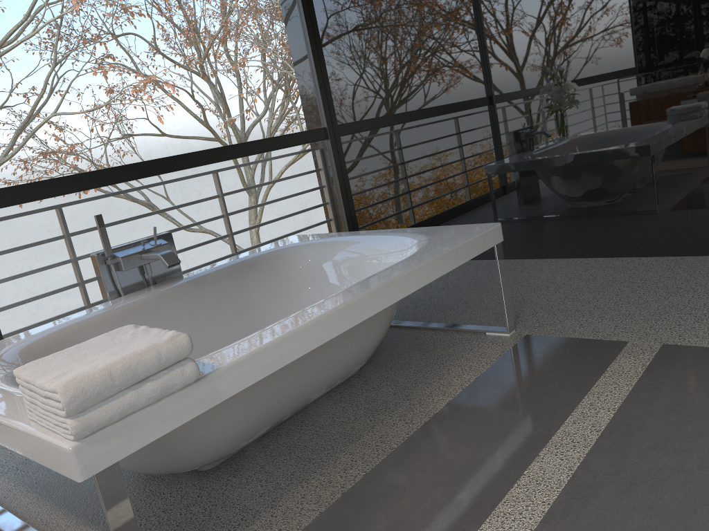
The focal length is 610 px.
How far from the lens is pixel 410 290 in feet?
7.10

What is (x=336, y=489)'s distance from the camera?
1822 millimetres

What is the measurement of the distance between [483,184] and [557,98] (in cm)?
72

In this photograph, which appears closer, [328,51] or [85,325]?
[85,325]

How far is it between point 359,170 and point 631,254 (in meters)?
2.01

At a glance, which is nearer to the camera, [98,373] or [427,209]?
[98,373]

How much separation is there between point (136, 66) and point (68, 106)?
1268 cm

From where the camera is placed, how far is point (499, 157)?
12.7 feet

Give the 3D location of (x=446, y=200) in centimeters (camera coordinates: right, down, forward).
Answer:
(63, -40, 420)

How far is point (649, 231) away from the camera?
342 centimetres

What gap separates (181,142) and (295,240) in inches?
95.3

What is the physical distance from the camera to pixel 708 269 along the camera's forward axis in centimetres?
305

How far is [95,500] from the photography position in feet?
6.71

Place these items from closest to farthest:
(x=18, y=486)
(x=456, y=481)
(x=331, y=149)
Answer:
1. (x=456, y=481)
2. (x=18, y=486)
3. (x=331, y=149)

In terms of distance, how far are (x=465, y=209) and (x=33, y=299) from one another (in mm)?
4038

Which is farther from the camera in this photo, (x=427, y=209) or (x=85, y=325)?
(x=427, y=209)

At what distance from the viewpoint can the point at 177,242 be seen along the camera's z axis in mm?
5100

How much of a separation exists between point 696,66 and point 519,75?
94cm

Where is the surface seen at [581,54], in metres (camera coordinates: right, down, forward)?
(1.25, -1.13, 3.38)

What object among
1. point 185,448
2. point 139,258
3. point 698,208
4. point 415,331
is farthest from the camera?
point 698,208

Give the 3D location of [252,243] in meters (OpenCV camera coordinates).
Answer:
(-3.12, -0.48, 18.77)

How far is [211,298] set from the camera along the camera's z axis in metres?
2.87

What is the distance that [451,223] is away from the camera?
423 centimetres
